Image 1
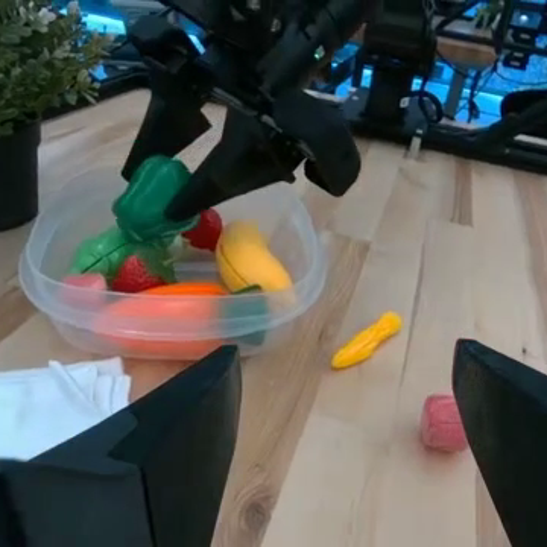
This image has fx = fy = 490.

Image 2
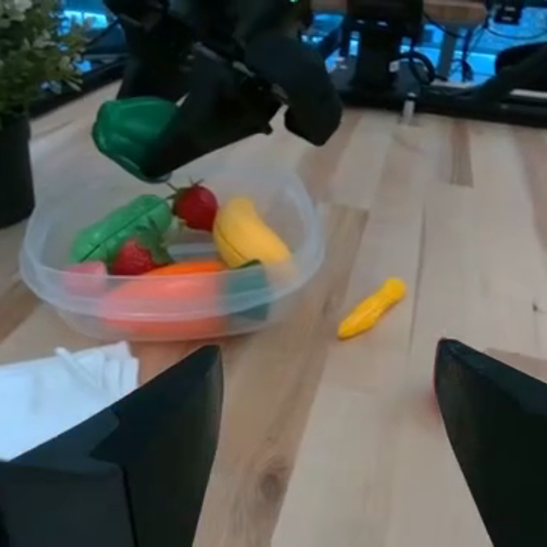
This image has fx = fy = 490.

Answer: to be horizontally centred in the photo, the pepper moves right.
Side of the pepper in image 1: right.
